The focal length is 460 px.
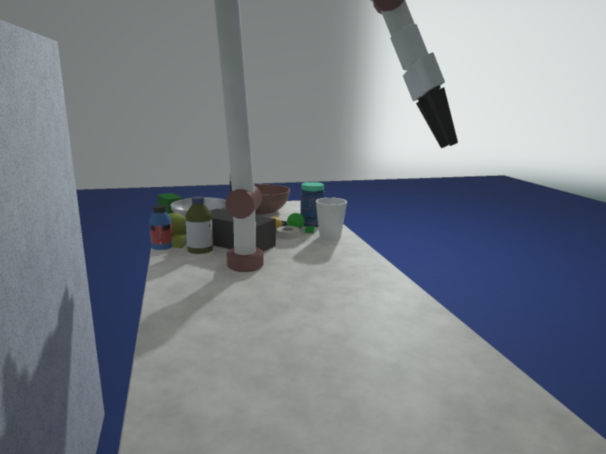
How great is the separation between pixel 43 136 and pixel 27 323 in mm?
479

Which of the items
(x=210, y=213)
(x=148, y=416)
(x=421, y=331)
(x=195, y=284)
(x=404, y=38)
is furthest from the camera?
(x=210, y=213)

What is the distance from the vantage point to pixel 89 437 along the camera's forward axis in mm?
1472

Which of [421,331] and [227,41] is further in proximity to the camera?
[227,41]

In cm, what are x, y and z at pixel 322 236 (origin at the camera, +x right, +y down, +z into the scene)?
(5.2, 2.5, 124.3)

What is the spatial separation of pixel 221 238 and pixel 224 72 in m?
0.419

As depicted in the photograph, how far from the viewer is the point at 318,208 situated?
48.11 inches

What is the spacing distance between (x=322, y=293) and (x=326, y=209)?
34.3 cm

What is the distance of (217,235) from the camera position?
1165mm

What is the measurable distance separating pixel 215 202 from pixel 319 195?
35.5cm

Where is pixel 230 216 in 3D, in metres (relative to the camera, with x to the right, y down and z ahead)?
(-0.184, -0.026, 1.174)

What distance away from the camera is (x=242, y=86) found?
0.926m

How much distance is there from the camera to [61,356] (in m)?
1.212

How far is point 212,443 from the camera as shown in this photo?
20.57 inches

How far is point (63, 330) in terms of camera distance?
48.84 inches

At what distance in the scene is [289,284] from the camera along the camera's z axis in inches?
37.61

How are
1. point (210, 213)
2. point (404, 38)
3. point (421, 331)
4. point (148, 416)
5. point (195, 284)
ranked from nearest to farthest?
1. point (148, 416)
2. point (421, 331)
3. point (404, 38)
4. point (195, 284)
5. point (210, 213)

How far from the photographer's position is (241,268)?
100.8cm

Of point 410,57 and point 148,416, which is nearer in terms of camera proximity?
point 148,416

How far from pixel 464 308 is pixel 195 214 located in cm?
199.7

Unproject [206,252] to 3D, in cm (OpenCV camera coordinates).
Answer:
(-23.5, 6.2, 112.5)

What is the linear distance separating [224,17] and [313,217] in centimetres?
61.5
